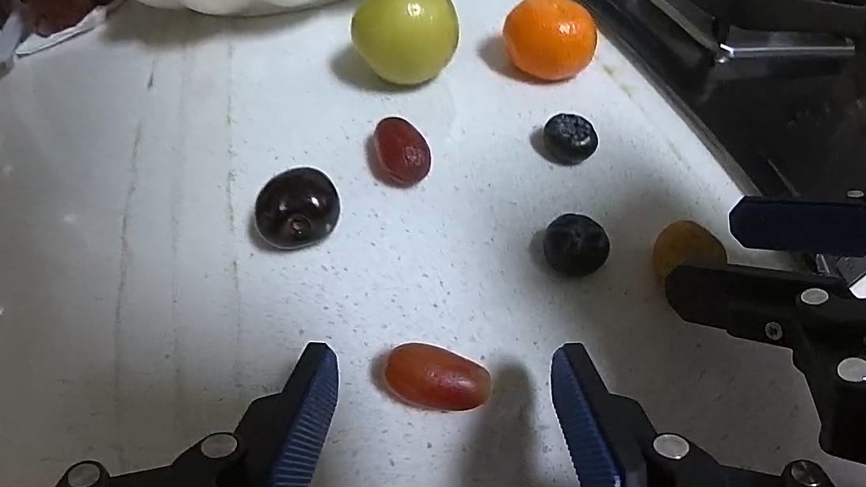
From where the picture was taken, the speckled white counter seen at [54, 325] is about 13.9 cm away.
A ruler laid along the reddish oval grape would read about 3.1 cm.
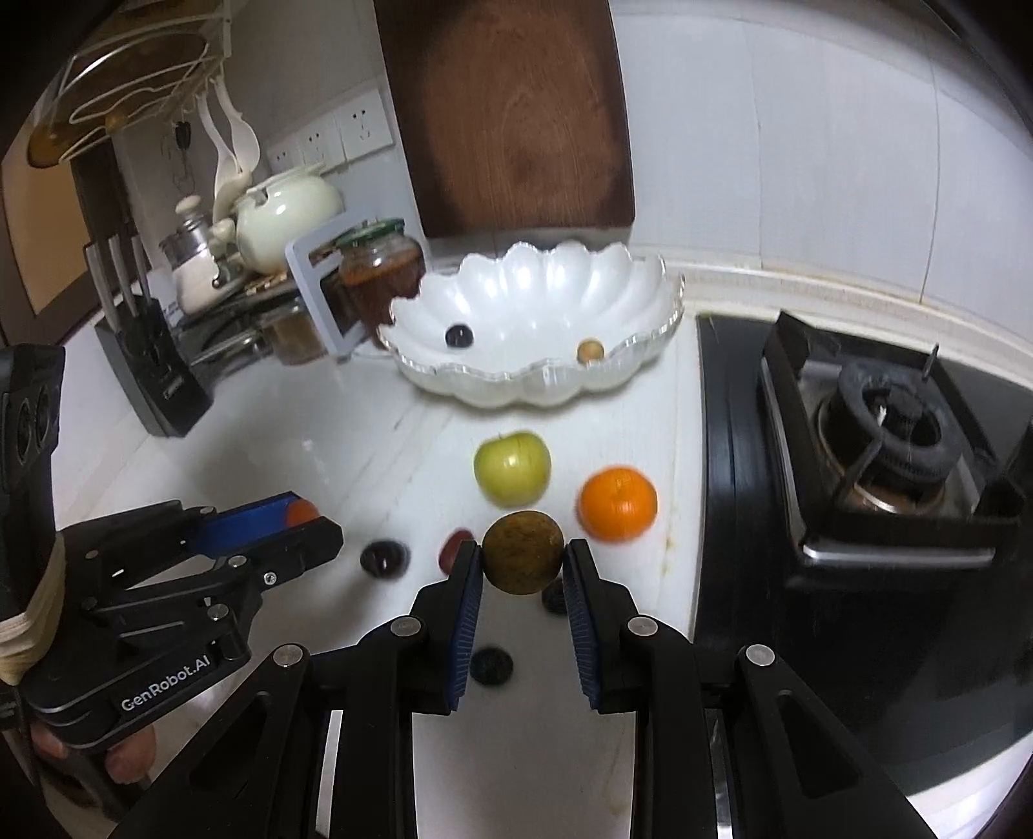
From where the picture was taken, the round brownish-green fruit is about 11.3 cm away.
